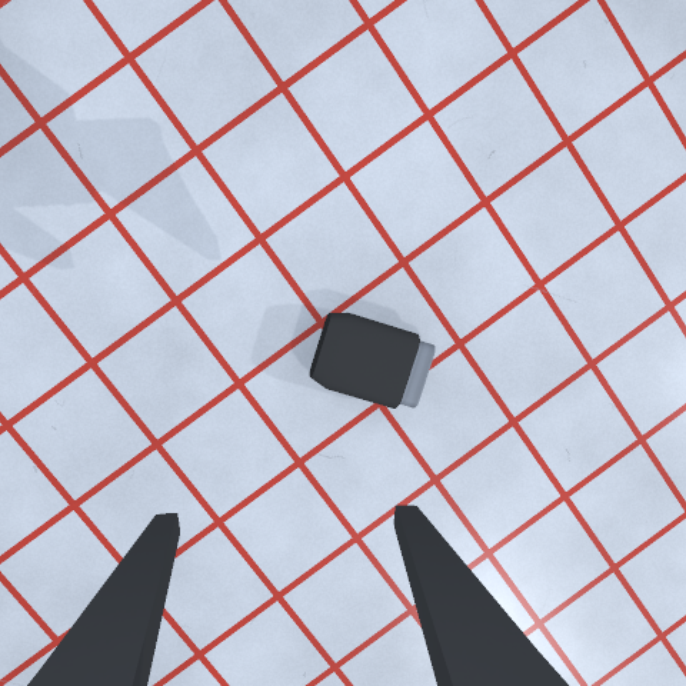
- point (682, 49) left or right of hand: right
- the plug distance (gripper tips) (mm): 72
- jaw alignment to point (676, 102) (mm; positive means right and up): +137, +77
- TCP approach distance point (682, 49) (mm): 117
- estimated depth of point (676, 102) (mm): 173
